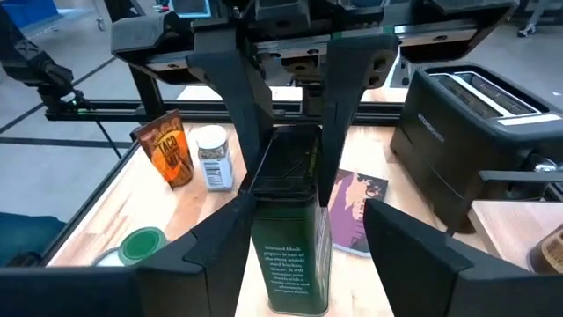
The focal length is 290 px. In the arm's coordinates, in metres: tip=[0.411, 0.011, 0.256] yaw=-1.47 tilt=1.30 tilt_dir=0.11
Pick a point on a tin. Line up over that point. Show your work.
Tin: at (292, 231)
Going straight down, the gripper lands at: (310, 209)
Gap right in the image ≈ -0.007 m
Gap up in the image ≈ -0.004 m
Image right, in the arm's axes = (cos(yaw), sin(yaw)) = (cos(-1.47), sin(-1.47)) = (0.101, -0.995)
Image up, in the arm's axes = (-sin(yaw), cos(yaw)) = (0.995, 0.101)
Move = gap right × image right + gap up × image up = -0.007 × (0.101, -0.995) + (-0.004) × (0.995, 0.101) = (-0.005, 0.007) m
New position = tip + move = (0.411, 0.011) + (-0.005, 0.007) = (0.406, 0.018) m
Distance to move = √((-0.005)² + 0.007²) = 0.009 m
Lined up before moving (within 0.02 m)? 0.009 < 0.02, so yes
